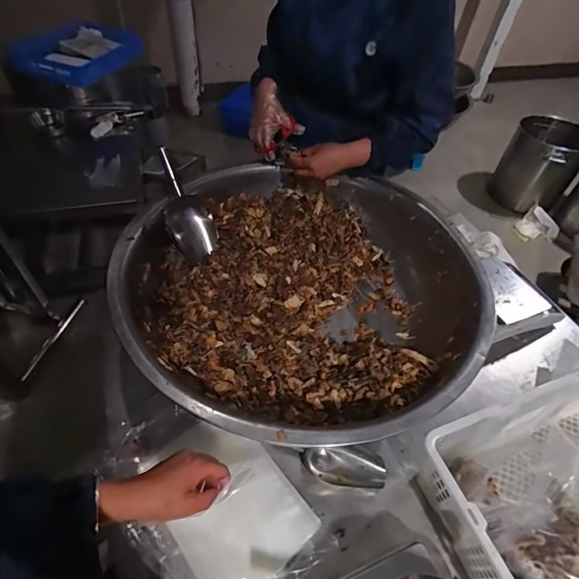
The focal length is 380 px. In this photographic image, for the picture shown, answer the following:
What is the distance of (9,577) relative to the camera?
0.800 ft

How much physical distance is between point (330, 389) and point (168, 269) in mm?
451

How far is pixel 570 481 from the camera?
686 millimetres

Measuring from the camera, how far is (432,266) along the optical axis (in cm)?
91.1

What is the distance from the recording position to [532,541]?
0.60 m

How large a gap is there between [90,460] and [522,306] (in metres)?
0.93

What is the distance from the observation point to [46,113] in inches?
83.22

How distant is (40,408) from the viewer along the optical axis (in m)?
1.55

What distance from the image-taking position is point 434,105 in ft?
2.70

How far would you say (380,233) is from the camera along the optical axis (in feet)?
3.40

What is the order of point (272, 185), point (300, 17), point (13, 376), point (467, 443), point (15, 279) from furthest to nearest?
point (15, 279) > point (13, 376) > point (272, 185) > point (300, 17) > point (467, 443)

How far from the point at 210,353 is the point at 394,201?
1.992 ft

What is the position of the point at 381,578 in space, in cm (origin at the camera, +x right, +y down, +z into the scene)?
(12.7, 40.1, 52.0)

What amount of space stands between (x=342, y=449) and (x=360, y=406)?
9.5 centimetres

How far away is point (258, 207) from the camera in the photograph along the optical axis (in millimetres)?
994

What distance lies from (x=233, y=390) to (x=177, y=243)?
0.40m

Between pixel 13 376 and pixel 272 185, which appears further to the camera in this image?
pixel 13 376

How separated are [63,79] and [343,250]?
2208 mm

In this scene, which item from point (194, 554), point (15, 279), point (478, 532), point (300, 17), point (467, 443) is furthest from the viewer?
point (15, 279)

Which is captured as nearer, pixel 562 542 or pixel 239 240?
pixel 562 542

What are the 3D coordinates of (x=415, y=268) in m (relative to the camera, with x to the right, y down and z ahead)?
(0.317, -0.053, 0.951)

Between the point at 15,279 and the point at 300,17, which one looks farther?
the point at 15,279

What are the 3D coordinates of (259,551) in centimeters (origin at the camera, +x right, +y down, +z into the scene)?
(-4.6, 40.9, 58.4)
